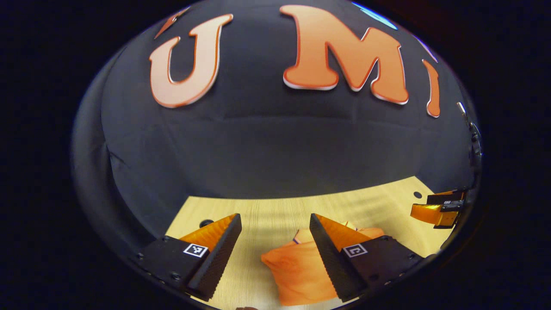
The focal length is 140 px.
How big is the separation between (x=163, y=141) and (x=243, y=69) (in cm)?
36.3

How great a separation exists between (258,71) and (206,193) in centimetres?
46.0

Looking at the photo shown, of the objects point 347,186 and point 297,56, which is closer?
point 297,56

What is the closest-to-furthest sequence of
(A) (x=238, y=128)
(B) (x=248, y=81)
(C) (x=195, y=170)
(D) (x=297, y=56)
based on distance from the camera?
(D) (x=297, y=56), (B) (x=248, y=81), (A) (x=238, y=128), (C) (x=195, y=170)

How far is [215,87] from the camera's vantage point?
0.26 metres

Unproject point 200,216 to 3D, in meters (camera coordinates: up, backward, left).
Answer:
(-0.209, -0.353, 0.238)

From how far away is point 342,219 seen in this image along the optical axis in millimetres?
306

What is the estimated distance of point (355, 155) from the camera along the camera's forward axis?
316 millimetres

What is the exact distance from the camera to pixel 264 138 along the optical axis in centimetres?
33.3

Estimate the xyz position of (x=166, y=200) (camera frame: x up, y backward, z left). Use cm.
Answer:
(-20.4, -42.5, 46.4)

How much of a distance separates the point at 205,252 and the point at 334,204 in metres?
0.40

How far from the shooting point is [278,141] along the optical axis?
33.5 centimetres

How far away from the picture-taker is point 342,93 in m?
0.24

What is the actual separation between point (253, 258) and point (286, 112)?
0.39 metres

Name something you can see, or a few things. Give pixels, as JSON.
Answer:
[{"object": "shirt", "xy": [297, 271]}]

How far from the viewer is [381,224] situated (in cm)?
23.4

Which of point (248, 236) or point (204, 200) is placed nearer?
point (248, 236)

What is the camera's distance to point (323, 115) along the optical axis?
0.913ft
